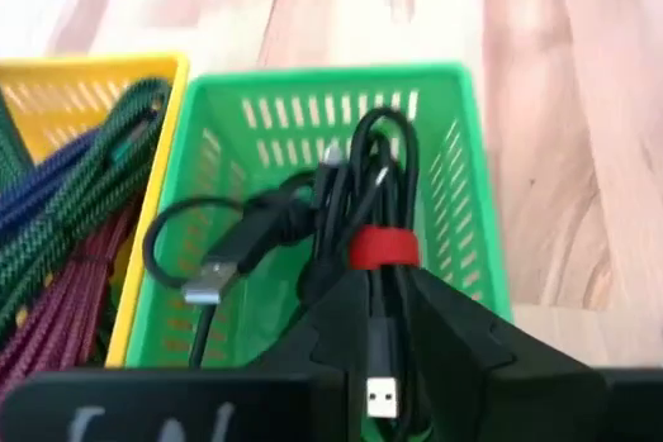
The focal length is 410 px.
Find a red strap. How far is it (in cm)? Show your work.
Position in the image: (384, 246)
Edges: (350, 247), (417, 247)
Apparent span = 417 - 350 = 67 px
Physical span ≈ 2.6 cm
Distance = focal length × physical span / apparent span = 410 × 2.6 / 67 = 15.9 cm
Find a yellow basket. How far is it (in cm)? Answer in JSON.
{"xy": [61, 91], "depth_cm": 18.4}
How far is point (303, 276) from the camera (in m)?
0.147
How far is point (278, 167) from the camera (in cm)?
19.7
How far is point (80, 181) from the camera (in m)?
0.143
